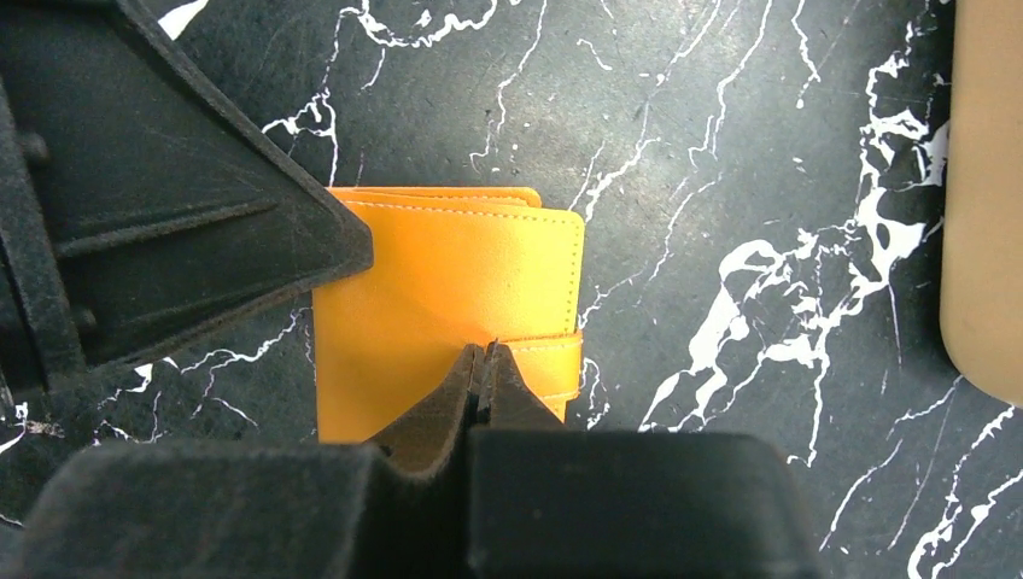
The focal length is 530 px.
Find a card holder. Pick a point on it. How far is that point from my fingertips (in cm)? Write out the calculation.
Where the fingertips would meet: at (484, 357), depth ≈ 14.9 cm
Card holder: at (446, 273), depth ≈ 15.7 cm
Ahead = object depth − fingertip depth = 15.7 − 14.9 = 0.8 cm
Right of the fingertips ≈ -1.2 cm
Down from the fingertips ≈ -2.4 cm
Distance = √(ahead² + right² + down²) = √(0.8² + (-1.2)² + (-2.4)²) = 2.8 cm
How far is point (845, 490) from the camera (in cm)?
20.1
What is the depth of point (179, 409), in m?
0.173
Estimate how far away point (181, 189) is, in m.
0.105
